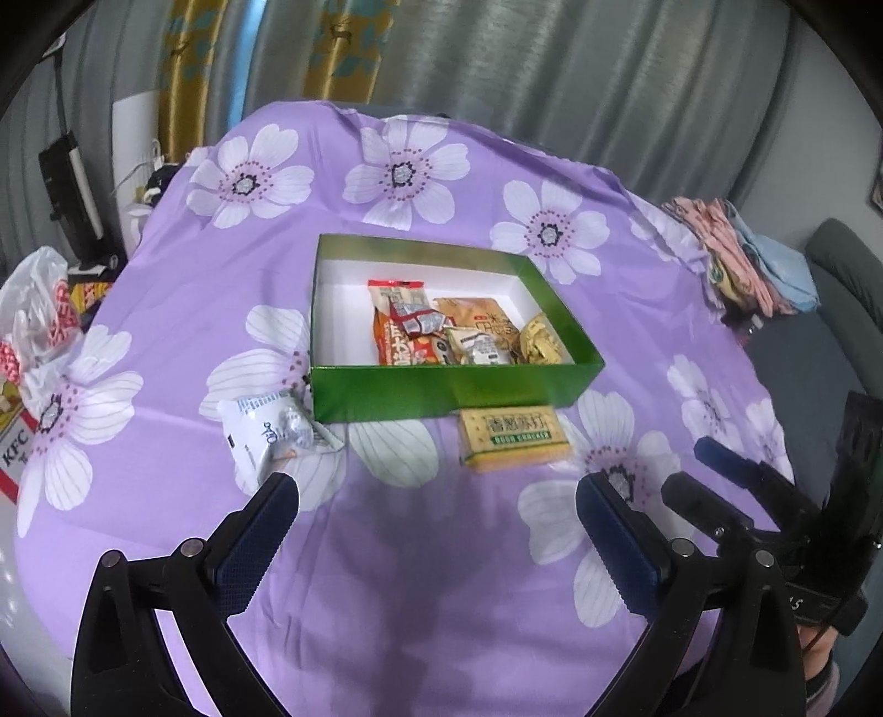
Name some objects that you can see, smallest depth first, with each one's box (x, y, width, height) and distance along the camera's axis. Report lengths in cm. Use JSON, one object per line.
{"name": "white snack packet", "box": [218, 390, 126, 95], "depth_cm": 20.5}
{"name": "green box", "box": [310, 234, 294, 189], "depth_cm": 23.6}
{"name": "gold snack packet", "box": [459, 406, 113, 67], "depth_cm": 28.0}
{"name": "red snack packet", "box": [368, 280, 57, 86], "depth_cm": 28.2}
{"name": "red snack packet", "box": [390, 299, 60, 39], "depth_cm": 32.6}
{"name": "gold snack packet", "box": [519, 313, 47, 52], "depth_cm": 33.3}
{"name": "gold snack packet", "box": [436, 297, 83, 58], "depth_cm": 36.7}

